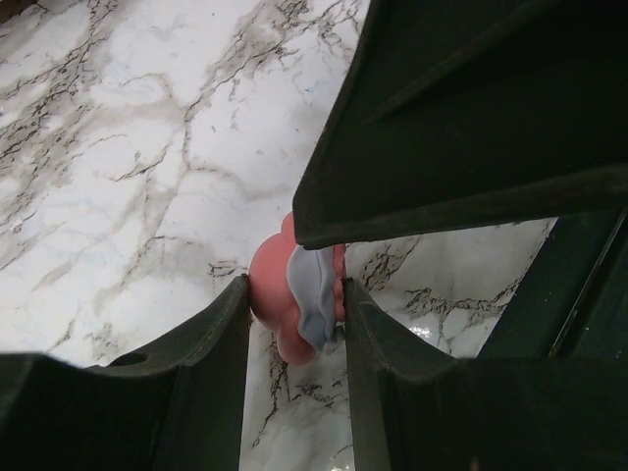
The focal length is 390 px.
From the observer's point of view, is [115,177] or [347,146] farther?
[115,177]

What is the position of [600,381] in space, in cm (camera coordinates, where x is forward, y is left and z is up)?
(3.2, -2.4, -1.2)

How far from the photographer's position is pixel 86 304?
17.7 cm

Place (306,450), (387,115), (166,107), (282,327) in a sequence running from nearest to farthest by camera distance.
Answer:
(387,115), (282,327), (306,450), (166,107)

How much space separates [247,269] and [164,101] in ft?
0.36

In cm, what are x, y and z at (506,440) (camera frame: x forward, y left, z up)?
(3.2, -1.6, -1.7)

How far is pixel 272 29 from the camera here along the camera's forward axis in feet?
0.77

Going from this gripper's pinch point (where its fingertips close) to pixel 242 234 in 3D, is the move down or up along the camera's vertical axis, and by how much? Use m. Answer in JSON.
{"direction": "up", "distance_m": 0.022}

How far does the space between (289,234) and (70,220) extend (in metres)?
0.12

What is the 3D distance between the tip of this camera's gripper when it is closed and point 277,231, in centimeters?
5.4

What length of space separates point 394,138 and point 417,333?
134mm

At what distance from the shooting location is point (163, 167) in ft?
0.66

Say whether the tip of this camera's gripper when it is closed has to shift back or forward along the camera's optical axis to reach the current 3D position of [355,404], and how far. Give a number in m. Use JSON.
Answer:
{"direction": "back", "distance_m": 0.032}

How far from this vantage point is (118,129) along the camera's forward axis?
0.678 feet

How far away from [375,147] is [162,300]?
14.2cm

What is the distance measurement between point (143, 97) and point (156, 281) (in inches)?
4.17

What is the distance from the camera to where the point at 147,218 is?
192 mm

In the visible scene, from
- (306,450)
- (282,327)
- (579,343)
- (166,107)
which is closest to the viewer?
(282,327)

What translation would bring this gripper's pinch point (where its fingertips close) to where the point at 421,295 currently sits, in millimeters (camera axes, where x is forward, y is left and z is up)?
(42, -59, -9)

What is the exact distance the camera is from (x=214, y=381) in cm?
9.0

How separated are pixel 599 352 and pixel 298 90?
0.21 metres

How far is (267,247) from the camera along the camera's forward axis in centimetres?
14.5

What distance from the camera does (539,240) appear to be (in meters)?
0.20

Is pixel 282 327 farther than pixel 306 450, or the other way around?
pixel 306 450

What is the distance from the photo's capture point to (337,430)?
16.9 centimetres

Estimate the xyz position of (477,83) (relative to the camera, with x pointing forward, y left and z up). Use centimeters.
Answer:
(5.9, -2.5, 2.4)

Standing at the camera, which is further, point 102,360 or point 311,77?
point 311,77
